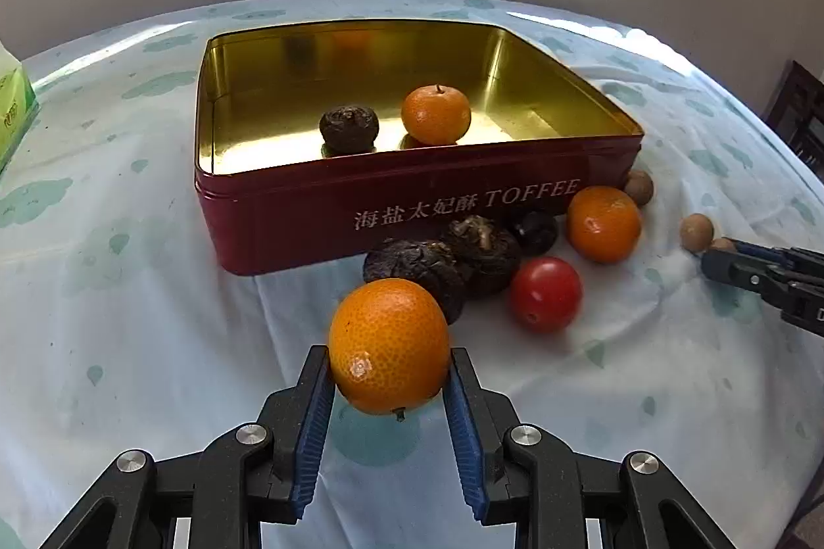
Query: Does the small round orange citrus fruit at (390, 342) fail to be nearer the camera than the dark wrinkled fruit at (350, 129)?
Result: no
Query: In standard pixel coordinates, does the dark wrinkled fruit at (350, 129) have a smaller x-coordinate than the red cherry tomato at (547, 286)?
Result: yes
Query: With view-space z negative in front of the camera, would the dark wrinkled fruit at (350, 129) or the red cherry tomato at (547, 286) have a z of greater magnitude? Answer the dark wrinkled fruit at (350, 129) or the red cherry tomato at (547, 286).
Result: the dark wrinkled fruit
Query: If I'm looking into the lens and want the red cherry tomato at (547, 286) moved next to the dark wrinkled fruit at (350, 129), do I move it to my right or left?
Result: right
